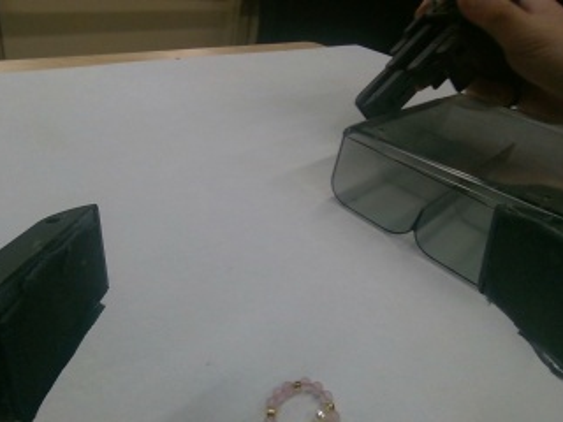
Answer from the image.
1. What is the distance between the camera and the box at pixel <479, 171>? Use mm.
around 212 mm
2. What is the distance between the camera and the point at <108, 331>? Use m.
around 0.143 m
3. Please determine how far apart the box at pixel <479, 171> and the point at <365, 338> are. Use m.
around 0.112 m
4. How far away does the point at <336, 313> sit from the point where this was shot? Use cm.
around 17.6 cm
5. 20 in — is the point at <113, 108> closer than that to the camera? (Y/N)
Y
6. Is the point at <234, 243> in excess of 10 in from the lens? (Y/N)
N
